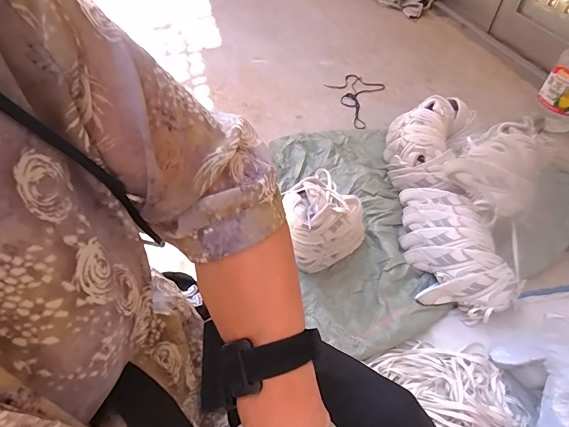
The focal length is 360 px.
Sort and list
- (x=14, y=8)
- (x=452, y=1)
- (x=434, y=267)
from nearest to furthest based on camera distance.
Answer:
(x=14, y=8) → (x=434, y=267) → (x=452, y=1)

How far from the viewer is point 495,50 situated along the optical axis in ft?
5.37

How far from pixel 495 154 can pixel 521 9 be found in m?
1.41

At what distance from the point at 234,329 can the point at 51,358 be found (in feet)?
0.35

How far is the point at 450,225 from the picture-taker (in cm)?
83.2

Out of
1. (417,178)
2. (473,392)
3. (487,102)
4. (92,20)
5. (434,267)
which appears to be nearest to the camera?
(92,20)

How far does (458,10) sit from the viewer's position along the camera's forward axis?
6.398 feet

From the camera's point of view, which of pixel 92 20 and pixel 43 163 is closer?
pixel 43 163

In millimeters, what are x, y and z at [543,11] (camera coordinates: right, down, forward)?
(1184, -922, 1599)

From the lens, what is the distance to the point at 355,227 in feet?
2.81

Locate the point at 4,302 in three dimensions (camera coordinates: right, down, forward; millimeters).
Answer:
(-120, 38, 161)

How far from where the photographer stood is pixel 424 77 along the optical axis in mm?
1576

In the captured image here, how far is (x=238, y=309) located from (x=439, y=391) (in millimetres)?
562

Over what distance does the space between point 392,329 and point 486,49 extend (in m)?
1.56

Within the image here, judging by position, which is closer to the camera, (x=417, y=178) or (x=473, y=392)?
(x=473, y=392)

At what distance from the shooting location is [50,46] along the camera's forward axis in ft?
0.56

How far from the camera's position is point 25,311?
167 mm

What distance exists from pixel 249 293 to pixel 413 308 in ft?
2.15

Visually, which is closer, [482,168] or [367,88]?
[482,168]

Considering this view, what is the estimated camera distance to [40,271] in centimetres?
17.0

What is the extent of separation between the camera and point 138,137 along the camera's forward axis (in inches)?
8.17

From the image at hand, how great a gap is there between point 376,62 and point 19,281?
179.5 centimetres

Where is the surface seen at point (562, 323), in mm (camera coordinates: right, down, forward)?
(549, 217, 689)
